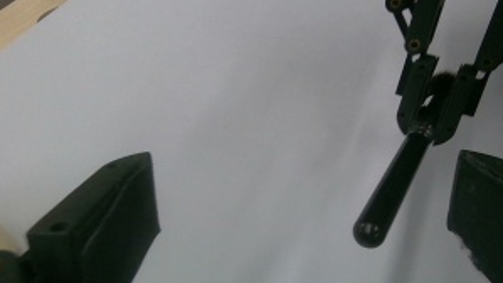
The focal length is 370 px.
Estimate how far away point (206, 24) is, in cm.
36.7
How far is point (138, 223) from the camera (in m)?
0.084
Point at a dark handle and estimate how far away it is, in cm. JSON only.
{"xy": [374, 224], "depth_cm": 13.0}
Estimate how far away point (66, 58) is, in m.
0.347
